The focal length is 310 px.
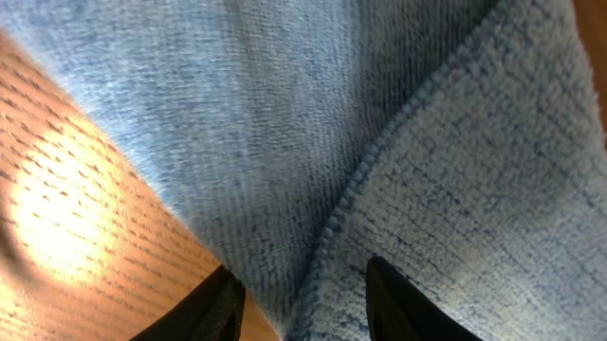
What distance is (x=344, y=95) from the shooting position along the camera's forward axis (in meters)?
0.09

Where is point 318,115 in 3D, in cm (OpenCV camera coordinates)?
(0.5, -1.5, 8.7)

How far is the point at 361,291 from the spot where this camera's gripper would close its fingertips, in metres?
0.02

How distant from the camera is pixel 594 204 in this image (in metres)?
0.11

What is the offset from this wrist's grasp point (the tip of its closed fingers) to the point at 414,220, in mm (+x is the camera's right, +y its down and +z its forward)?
(37, -18, 4)

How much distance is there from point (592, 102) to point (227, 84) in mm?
118

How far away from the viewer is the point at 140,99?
78 mm

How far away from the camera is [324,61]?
0.09m

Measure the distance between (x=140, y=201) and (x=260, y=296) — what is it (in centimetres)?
4.4

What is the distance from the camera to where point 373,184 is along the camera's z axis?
0.307 feet

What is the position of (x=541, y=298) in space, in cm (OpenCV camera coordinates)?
(9.5, 5.1, 12.0)

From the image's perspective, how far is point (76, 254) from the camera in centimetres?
8.6

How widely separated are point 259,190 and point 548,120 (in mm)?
97

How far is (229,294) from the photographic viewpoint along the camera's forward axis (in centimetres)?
7.8

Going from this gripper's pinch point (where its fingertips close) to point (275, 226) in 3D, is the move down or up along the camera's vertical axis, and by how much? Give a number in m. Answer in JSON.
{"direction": "up", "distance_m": 0.018}

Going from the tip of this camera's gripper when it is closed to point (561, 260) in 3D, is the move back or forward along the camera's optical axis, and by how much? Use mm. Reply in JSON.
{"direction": "forward", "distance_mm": 23}

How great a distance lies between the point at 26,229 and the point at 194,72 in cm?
6.2

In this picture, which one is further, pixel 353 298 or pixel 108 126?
pixel 353 298

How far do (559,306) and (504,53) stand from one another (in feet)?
0.34

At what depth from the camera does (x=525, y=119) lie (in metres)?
0.10

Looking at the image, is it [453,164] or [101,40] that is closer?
[101,40]

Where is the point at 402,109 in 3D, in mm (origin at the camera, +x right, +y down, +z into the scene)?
(31, -18, 92)

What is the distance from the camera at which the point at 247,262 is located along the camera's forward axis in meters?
0.09

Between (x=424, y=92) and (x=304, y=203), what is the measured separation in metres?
0.05
